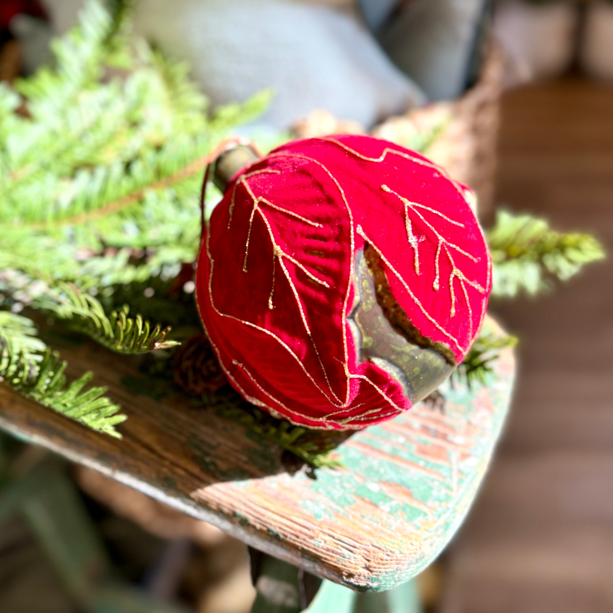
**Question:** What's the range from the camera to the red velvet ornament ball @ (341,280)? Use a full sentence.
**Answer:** The camera is separated from the red velvet ornament ball @ (341,280) by 29.1 centimeters.

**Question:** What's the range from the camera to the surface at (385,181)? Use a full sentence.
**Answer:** The camera is separated from the surface at (385,181) by 30.0 centimeters.

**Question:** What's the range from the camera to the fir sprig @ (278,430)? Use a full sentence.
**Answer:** The camera is separated from the fir sprig @ (278,430) by 34.3 centimeters.

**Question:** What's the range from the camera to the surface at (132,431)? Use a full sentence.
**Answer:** The camera is separated from the surface at (132,431) by 34.8 centimeters.

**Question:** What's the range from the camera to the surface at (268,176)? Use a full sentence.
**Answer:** The camera is separated from the surface at (268,176) by 30.8 centimeters.

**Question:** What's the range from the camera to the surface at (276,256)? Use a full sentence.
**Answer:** The camera is separated from the surface at (276,256) by 29.5 centimeters.

